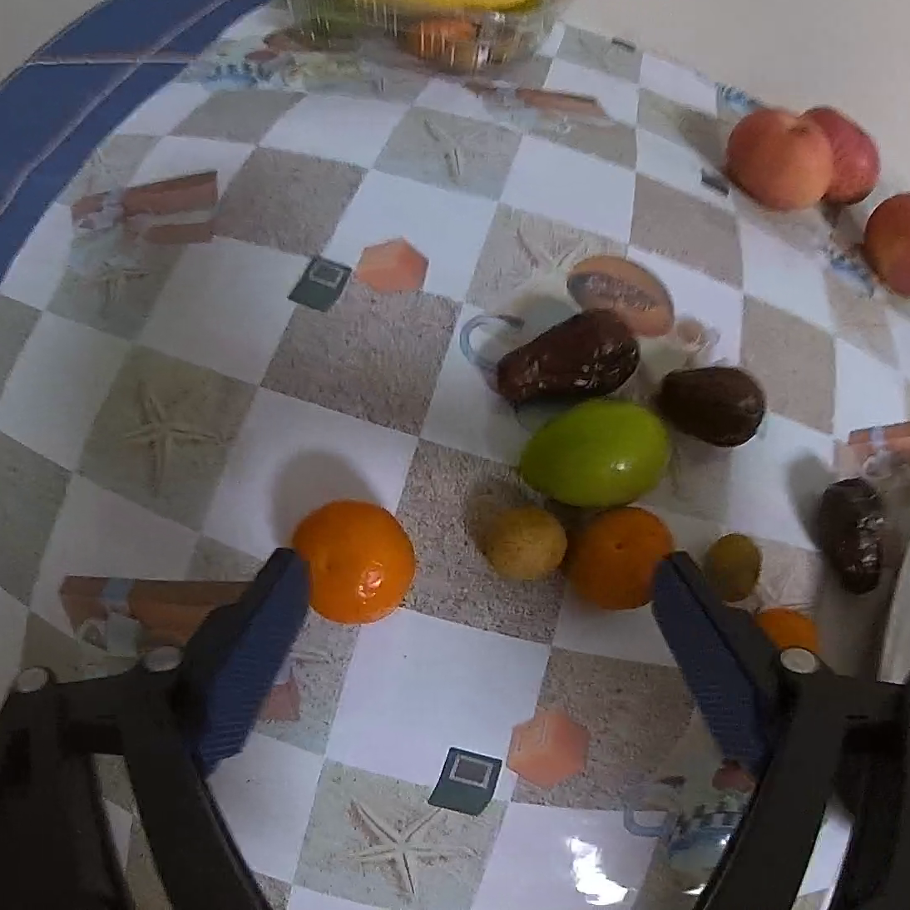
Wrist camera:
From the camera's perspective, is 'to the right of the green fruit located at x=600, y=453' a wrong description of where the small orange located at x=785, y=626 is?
No.
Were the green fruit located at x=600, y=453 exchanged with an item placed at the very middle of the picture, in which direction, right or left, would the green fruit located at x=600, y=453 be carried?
Left.
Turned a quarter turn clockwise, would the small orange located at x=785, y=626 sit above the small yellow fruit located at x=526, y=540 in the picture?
No.
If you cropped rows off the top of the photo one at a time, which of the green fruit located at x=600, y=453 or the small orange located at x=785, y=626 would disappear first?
The green fruit.
